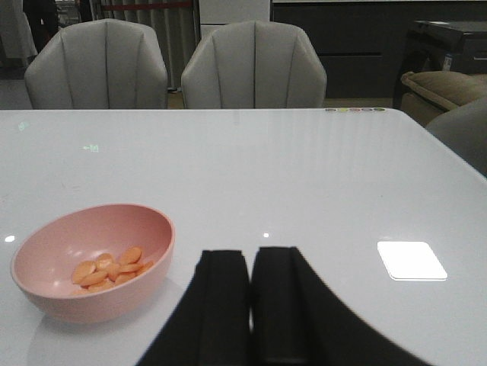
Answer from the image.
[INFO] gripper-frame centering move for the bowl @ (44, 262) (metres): 0.175 to the left, then 0.116 down
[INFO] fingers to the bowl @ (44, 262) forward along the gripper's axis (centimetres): 18.1
